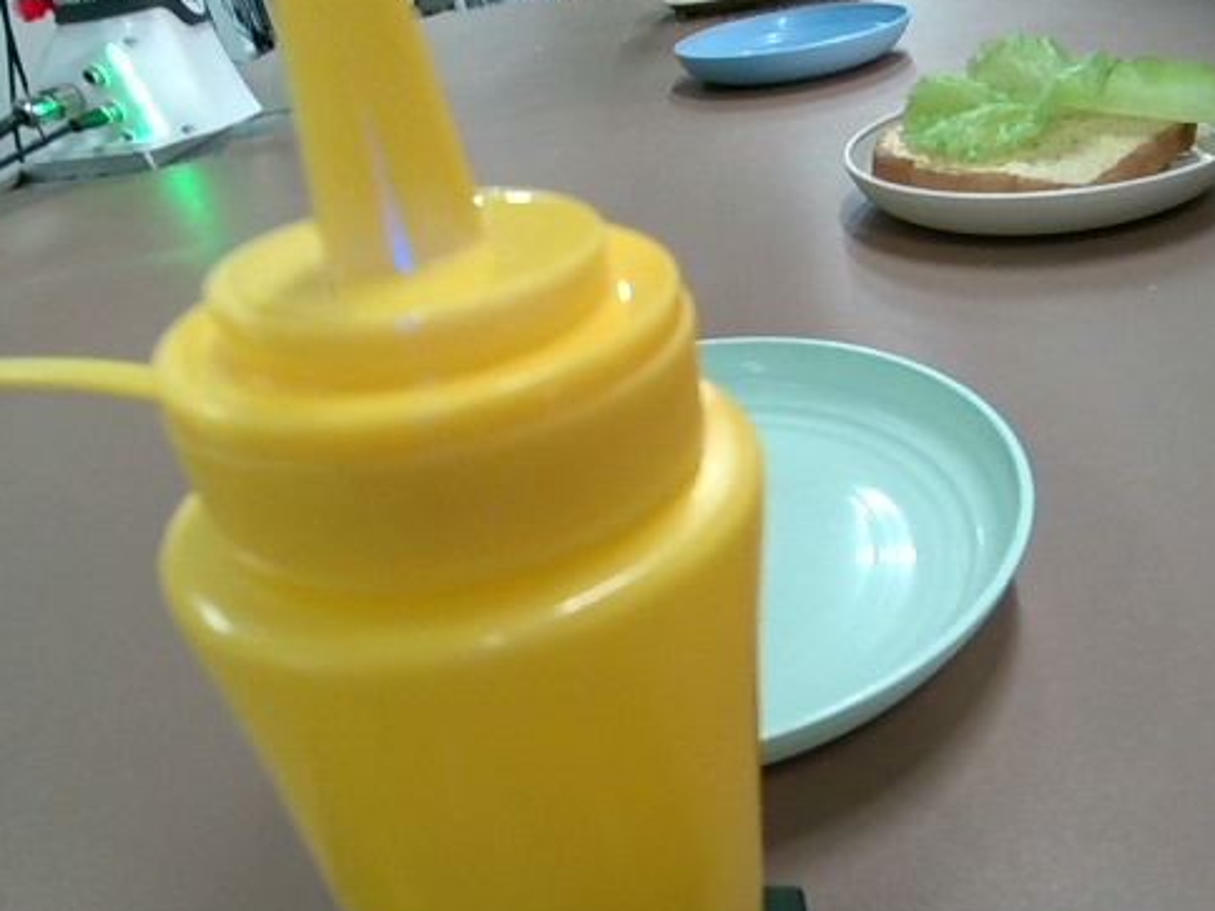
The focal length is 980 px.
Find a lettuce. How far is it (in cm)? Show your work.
Position in the image: (1025, 81)
Opposite edges: (905, 110), (1206, 65)
Size in the image = √((1206 - 905)² + (110 - 65)²) = 304 px
Real size ≈ 14.7 cm
Distance = focal length × real size / size in the image = 980 × 14.7 / 304 = 47.4 cm
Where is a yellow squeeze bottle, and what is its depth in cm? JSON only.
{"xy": [460, 548], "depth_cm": 6.7}
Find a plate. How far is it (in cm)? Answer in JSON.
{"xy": [897, 478], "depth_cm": 29.4}
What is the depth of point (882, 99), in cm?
69.0
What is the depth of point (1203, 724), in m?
0.22
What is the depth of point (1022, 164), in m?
0.47
